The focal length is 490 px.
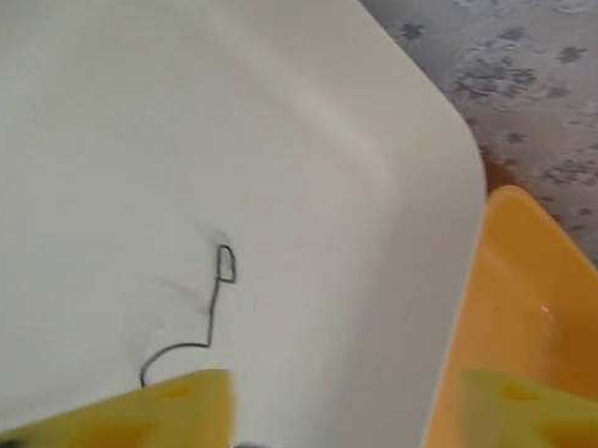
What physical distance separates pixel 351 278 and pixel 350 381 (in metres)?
0.066

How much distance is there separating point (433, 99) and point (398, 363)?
157mm

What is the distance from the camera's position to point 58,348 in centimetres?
22.1

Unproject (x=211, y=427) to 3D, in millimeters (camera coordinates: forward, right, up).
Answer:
(84, -15, -35)

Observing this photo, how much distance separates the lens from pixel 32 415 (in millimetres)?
213

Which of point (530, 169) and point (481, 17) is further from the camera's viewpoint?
point (530, 169)

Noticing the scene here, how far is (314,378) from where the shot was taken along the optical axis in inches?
11.67

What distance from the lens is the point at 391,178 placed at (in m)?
0.330

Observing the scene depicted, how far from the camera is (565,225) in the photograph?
412mm

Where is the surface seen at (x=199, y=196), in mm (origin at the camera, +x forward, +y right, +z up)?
(266, -53, 15)

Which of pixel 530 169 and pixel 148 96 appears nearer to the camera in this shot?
pixel 148 96

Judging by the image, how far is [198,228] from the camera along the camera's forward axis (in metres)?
0.264

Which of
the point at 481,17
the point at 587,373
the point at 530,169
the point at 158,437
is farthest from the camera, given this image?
the point at 587,373

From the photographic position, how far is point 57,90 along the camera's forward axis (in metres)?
0.230

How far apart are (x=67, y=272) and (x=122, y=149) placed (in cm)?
6.3

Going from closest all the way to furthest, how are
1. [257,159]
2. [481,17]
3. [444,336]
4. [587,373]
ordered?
1. [481,17]
2. [444,336]
3. [257,159]
4. [587,373]

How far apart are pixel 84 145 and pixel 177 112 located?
51mm

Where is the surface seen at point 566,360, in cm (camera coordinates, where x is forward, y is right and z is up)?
(44.1, 25.4, -13.1)

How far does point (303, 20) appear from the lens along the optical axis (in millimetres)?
263

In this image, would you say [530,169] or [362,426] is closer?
[362,426]

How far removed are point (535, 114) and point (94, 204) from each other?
26.2 centimetres

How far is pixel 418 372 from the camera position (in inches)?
10.53

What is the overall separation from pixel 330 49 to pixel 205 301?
15.7 centimetres
